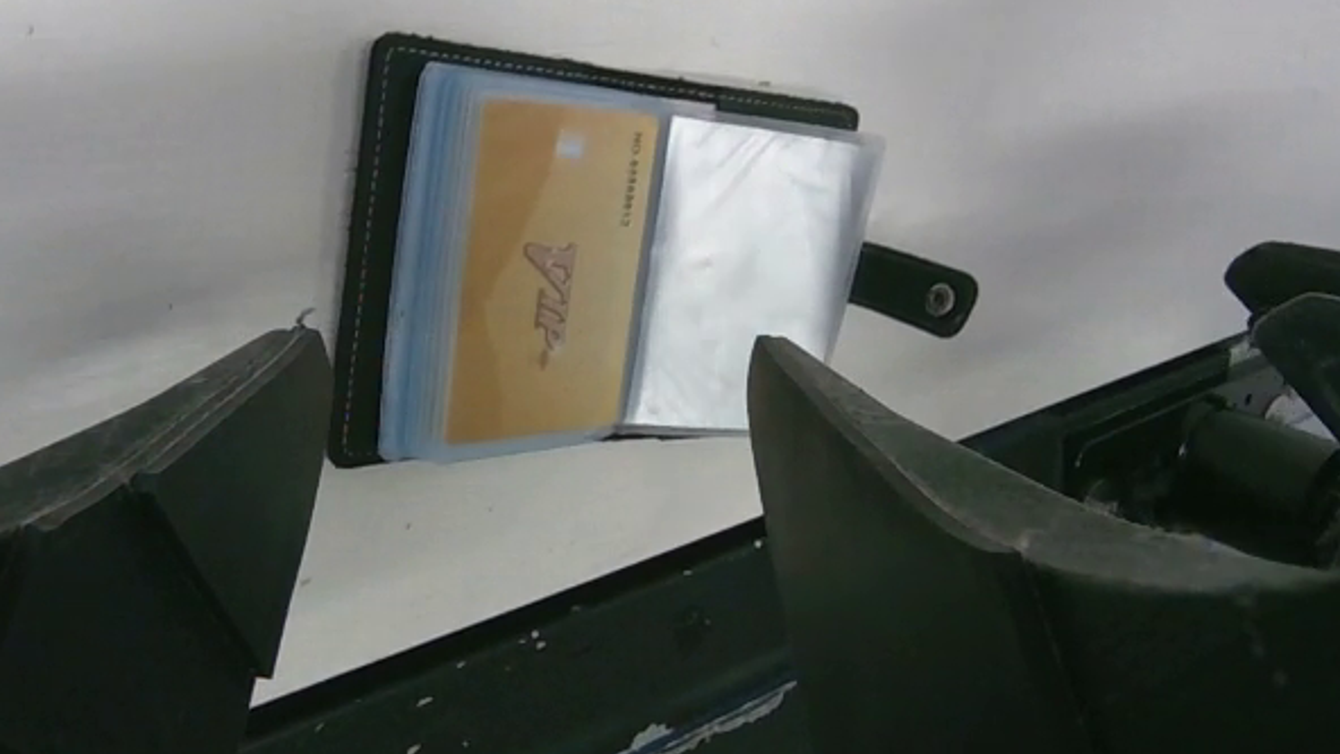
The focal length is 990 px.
<question>How far is the gold credit card at (x=562, y=164) from me, looking through this camera? (in cm) Tell me briefly.</question>
<answer>Roughly 24.6 cm from the viewpoint.</answer>
<question>Where along the depth axis is the black card holder at (x=401, y=50), counting from the camera? (in cm) Answer in a sentence.</question>
<answer>I'd say 22.5 cm.</answer>
<question>Tell me how long the gold credit card at (x=562, y=164) is, end to end. (in cm) Answer in a sentence.</question>
<answer>It's 8.5 cm long.</answer>
